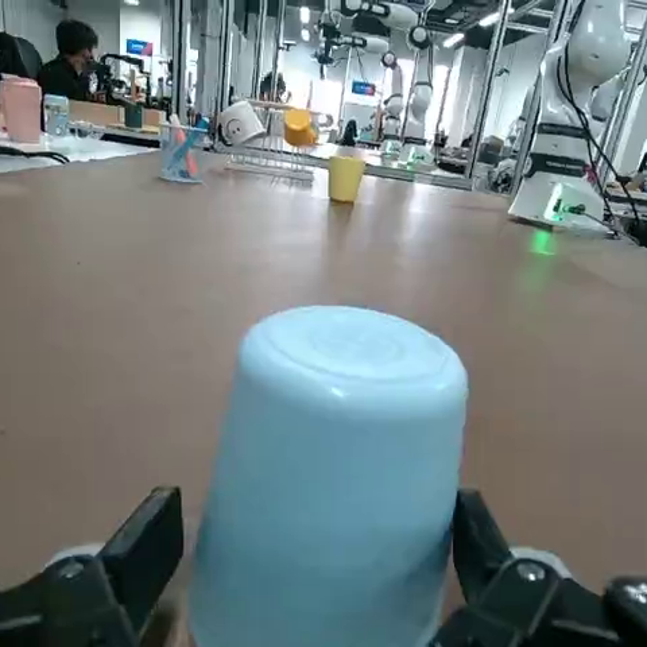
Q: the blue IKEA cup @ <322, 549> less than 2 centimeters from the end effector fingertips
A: No.
